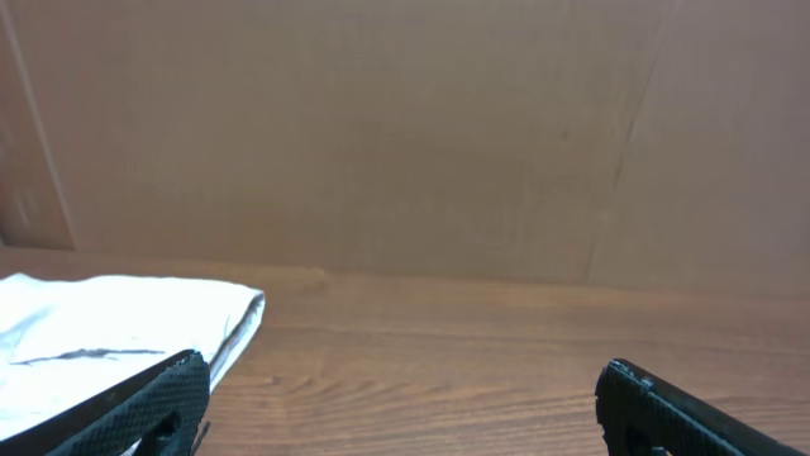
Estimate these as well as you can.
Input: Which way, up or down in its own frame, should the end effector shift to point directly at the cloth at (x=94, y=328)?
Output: down
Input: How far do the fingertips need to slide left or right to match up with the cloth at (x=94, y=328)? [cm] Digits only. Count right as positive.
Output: -30.7
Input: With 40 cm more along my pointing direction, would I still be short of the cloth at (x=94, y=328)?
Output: no
